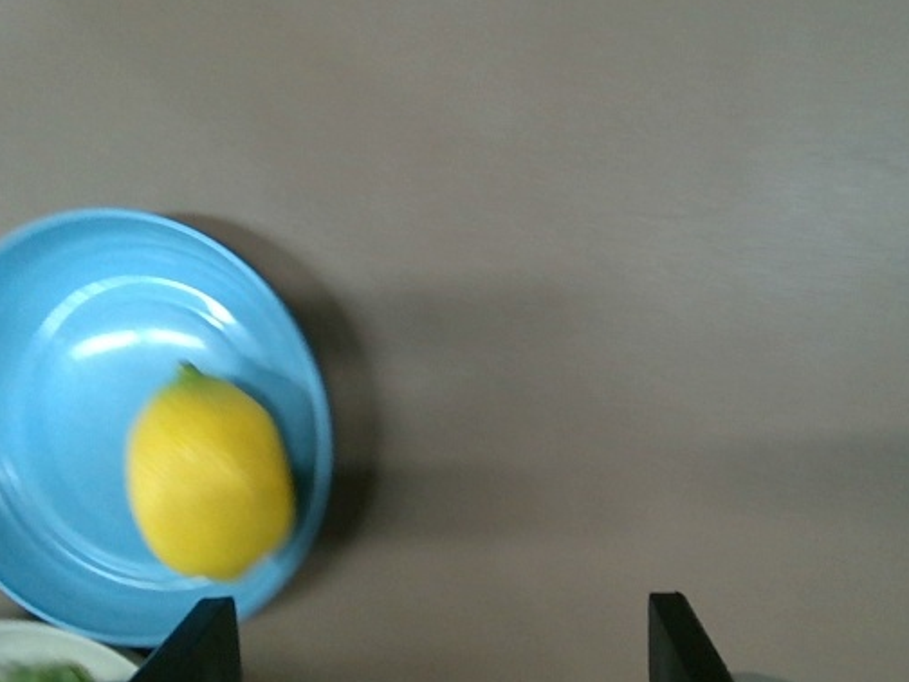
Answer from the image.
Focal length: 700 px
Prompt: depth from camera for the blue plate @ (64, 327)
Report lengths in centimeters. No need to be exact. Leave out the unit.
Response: 33

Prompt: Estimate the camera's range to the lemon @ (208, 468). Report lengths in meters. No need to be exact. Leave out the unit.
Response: 0.28

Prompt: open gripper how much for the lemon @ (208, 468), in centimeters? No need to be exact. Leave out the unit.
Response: 8

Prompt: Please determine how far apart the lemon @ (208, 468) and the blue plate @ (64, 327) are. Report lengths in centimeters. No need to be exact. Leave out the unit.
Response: 12

